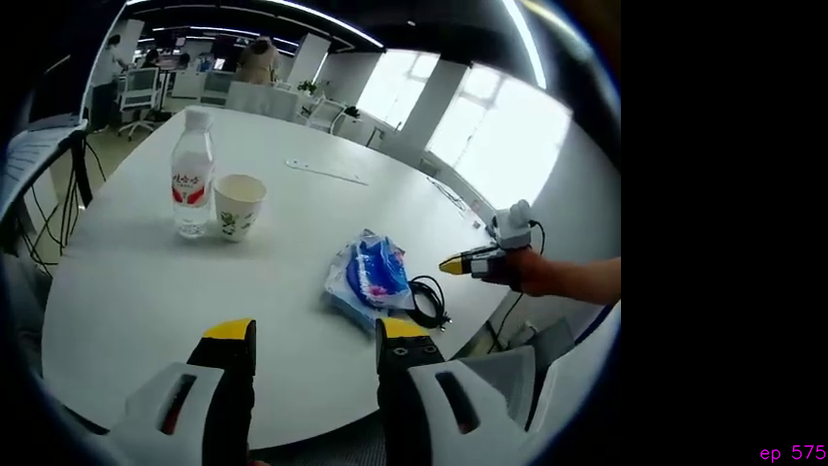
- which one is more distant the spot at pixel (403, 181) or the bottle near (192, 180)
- the spot at pixel (403, 181)
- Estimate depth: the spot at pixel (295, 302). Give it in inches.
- 10.0 inches
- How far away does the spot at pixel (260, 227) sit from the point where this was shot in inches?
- 13.0 inches
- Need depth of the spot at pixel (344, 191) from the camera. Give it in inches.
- 22.1 inches
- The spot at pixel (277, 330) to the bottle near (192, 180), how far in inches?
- 7.8 inches
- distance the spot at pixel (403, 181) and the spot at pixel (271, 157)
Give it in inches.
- 28.0 inches
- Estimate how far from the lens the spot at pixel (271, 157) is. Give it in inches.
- 21.7 inches
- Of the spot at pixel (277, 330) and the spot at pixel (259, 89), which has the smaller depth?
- the spot at pixel (277, 330)
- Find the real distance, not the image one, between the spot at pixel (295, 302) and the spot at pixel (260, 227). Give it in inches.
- 5.5 inches
